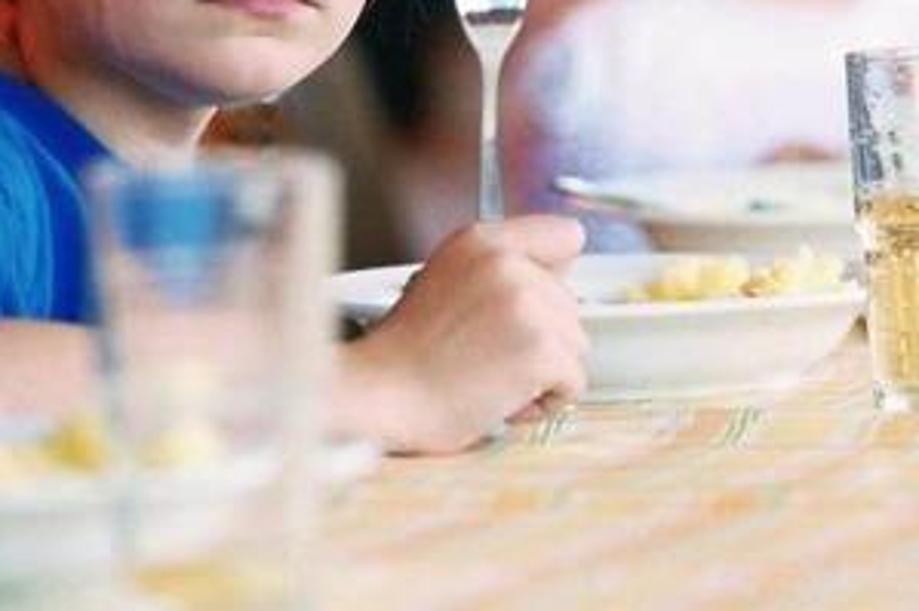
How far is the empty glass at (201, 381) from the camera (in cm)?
170.1
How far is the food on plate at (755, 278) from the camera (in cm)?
266.6
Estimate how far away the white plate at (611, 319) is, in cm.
250.7
